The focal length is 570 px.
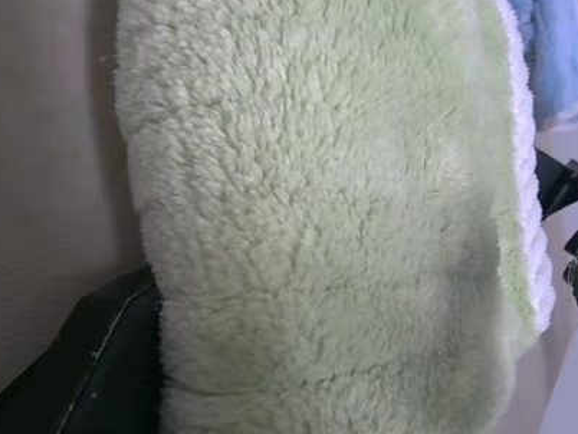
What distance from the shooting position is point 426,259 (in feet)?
0.287

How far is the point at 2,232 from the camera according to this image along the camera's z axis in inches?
3.01

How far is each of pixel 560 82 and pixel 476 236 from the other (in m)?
0.362

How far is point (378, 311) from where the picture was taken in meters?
0.079

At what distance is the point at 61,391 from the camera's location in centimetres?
6.3

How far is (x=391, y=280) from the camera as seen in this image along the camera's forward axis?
81 millimetres

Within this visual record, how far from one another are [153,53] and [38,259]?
3.2cm

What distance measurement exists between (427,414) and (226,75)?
0.183 feet

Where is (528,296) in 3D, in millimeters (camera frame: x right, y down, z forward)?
(67, 22, 151)

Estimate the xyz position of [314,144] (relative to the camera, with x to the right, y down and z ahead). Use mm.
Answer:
(4, -10, 76)

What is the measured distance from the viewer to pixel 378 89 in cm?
8.5

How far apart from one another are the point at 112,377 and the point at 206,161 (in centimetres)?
2.9

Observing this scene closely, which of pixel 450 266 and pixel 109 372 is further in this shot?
pixel 450 266

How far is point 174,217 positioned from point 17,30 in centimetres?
3.4

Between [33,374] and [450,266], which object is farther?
[450,266]

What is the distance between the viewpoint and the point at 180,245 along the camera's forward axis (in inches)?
2.97

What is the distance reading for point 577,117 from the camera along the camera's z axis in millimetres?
424

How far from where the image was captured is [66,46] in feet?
0.275

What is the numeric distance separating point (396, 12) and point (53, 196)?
0.059 metres

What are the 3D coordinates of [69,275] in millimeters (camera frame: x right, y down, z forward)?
(-31, 8, 82)
